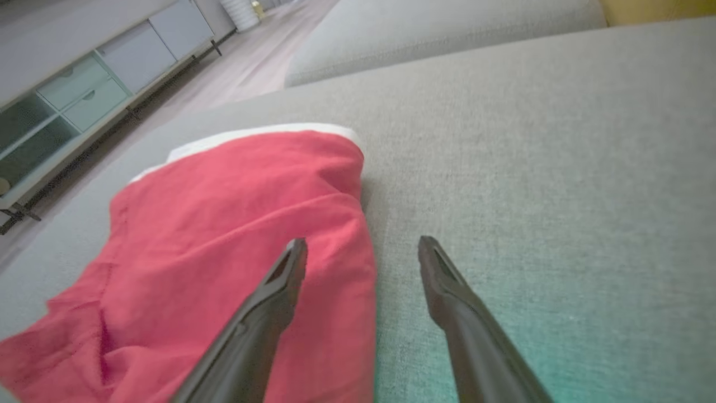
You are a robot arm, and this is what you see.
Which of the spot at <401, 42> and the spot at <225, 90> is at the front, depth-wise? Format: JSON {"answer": "spot at <401, 42>"}
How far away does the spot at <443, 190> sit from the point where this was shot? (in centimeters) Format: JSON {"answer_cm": 15.6}
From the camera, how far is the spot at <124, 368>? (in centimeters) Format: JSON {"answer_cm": 11.1}
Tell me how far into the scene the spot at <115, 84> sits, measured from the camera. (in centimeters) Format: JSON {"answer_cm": 173.7}
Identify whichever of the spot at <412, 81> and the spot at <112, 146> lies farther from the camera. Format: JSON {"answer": "spot at <112, 146>"}
